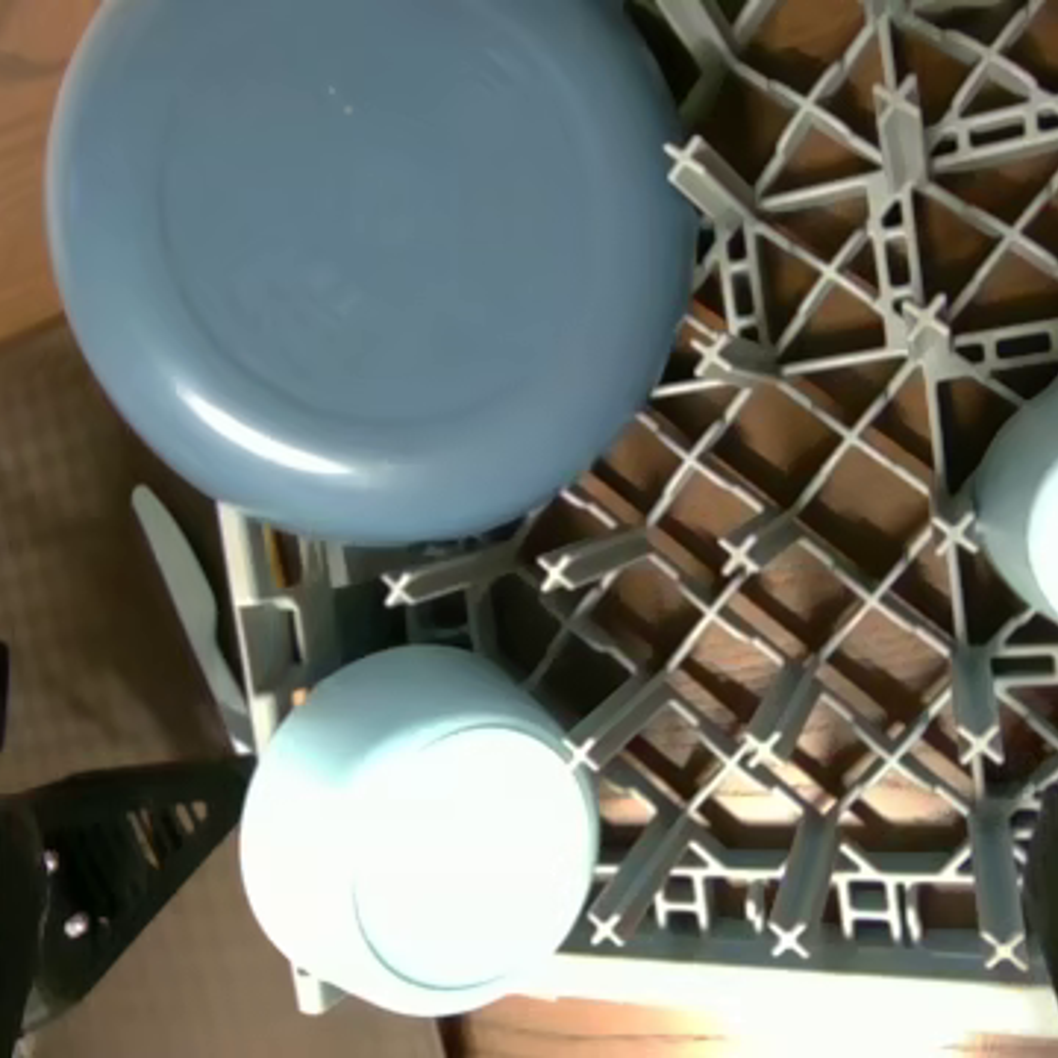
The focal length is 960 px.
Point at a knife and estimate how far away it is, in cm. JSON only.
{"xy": [189, 589], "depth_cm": 43.7}
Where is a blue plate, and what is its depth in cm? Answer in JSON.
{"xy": [371, 224], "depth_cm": 24.8}
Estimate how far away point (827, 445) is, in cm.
32.1
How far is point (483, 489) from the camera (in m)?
0.260
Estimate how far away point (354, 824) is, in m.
0.253
